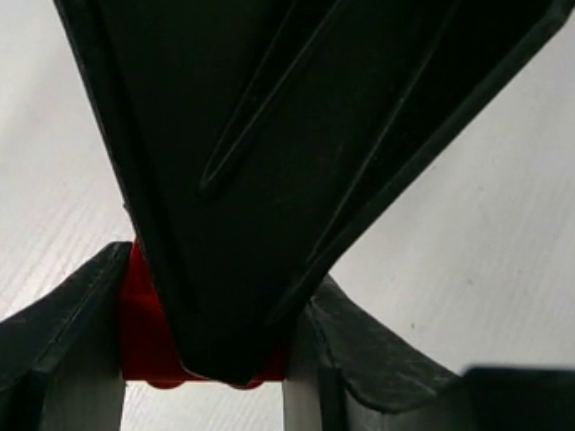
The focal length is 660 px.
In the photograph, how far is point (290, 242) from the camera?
9.8 cm

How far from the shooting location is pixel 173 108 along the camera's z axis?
84mm

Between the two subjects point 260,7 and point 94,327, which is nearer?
point 260,7

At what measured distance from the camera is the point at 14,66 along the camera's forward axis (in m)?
0.360

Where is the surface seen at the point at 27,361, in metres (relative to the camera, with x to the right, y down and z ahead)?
(-0.033, 0.019, 0.081)

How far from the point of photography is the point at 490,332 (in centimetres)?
32.9

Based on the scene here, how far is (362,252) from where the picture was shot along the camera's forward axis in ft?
1.107

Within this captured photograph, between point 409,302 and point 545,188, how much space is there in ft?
0.299

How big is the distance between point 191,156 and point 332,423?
3.8 cm

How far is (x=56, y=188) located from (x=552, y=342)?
0.263 metres

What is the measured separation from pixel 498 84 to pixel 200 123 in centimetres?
3.8

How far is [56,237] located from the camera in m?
0.339

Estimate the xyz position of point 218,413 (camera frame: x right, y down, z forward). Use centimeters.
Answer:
(-3.4, 9.6, 32.1)

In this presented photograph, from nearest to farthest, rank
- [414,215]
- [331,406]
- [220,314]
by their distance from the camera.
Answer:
[331,406]
[220,314]
[414,215]

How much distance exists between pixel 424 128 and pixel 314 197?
0.059ft

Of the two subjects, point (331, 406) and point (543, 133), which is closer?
point (331, 406)

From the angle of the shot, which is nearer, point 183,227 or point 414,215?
point 183,227

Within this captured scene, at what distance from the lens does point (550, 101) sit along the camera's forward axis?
1.161 feet

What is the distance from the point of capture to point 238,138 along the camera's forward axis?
0.087m

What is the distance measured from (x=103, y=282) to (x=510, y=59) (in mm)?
77

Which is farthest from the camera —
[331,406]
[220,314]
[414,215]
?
[414,215]

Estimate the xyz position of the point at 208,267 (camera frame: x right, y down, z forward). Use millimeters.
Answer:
(-12, 8, 97)

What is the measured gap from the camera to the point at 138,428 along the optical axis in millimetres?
319
